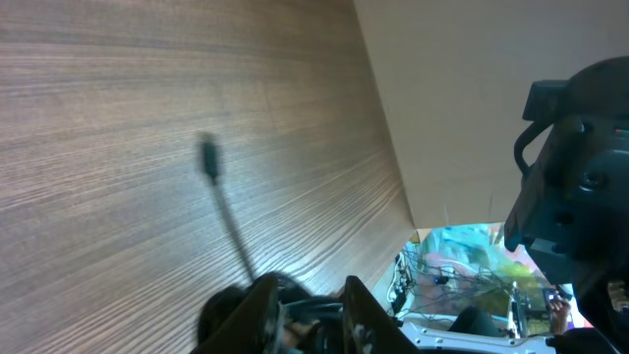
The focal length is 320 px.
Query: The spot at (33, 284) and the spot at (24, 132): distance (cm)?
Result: Roughly 14.5 centimetres in a straight line.
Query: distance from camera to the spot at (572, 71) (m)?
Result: I'd estimate 0.685 metres.
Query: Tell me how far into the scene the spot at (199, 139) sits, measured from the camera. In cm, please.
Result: Its depth is about 45.0 centimetres.
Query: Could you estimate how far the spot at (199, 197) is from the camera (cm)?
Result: 43.6 centimetres from the camera.
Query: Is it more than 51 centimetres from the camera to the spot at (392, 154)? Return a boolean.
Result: True
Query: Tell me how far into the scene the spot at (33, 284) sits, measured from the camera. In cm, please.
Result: Maybe 29.2 centimetres.
